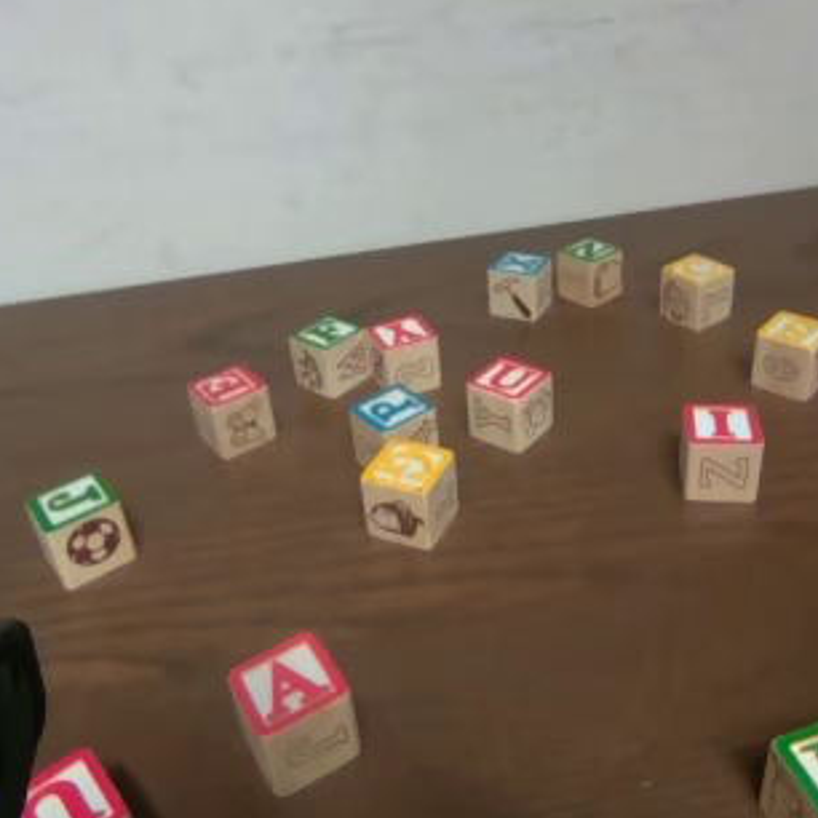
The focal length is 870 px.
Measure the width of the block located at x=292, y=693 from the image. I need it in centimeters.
3.2 centimeters

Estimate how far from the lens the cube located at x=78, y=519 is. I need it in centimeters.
34.1 centimeters

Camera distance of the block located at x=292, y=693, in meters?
0.261 meters

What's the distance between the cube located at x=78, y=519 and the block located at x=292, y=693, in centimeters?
13.3 centimeters

